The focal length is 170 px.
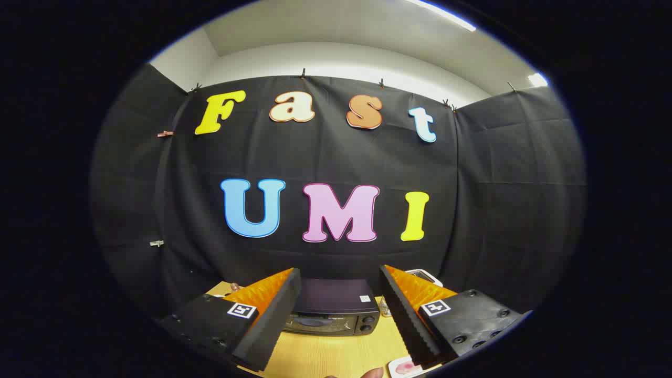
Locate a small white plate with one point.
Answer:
(403, 367)

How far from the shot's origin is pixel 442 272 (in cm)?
88.9

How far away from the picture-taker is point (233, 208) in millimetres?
704

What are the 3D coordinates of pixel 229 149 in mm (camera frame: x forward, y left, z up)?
(700, 570, 245)

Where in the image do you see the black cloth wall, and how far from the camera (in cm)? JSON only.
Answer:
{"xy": [325, 157], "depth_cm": 78.8}

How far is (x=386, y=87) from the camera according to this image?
2.802ft

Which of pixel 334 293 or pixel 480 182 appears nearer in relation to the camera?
pixel 334 293

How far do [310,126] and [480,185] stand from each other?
1064 mm

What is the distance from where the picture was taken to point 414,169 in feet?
2.833

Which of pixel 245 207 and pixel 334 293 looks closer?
pixel 334 293

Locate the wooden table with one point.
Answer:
(336, 357)

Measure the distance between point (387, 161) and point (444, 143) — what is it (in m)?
0.480

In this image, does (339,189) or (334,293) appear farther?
(339,189)

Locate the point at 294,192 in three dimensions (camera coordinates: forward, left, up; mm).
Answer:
(759, 214, -6)

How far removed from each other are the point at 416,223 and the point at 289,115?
952 mm

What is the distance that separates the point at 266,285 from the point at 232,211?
76.9cm

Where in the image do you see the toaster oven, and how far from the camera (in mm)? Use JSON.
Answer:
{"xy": [334, 310], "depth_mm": 398}

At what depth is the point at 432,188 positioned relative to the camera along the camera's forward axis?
881 mm

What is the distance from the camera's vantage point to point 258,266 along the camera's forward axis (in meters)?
0.714

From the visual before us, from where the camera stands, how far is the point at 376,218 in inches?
32.25

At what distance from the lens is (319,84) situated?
0.792 meters
